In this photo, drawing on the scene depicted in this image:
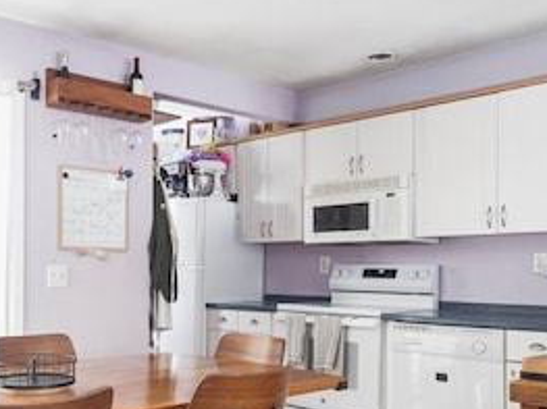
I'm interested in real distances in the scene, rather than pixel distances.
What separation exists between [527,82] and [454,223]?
801 millimetres

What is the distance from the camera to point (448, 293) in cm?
439

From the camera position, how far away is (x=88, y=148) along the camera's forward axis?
3803 millimetres

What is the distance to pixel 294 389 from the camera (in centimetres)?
224

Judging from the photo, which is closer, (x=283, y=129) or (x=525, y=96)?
(x=525, y=96)

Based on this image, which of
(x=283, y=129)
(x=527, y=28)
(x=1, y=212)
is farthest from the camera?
(x=283, y=129)

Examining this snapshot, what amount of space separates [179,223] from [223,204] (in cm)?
44

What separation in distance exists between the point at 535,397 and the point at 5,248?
246 centimetres

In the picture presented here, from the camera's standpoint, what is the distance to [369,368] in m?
3.98

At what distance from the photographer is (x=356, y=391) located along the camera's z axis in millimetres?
4013

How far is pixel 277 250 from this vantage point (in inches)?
206

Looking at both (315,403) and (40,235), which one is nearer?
(40,235)

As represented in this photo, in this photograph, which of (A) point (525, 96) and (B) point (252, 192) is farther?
(B) point (252, 192)

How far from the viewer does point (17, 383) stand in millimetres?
2043

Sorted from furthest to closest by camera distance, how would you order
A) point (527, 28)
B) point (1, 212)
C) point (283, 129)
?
point (283, 129) > point (527, 28) > point (1, 212)

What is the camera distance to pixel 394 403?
3906 mm

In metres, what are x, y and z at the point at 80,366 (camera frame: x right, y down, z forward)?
(-0.76, 0.64, 2.62)

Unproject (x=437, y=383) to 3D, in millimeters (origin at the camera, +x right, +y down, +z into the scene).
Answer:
(863, 959, 3750)

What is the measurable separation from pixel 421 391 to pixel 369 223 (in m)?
1.06

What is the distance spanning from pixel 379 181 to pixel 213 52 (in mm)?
1250

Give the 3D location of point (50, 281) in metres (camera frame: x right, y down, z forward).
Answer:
(-1.17, 0.40, 3.55)

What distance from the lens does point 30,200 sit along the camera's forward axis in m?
3.51

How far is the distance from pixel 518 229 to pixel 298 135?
1584 millimetres
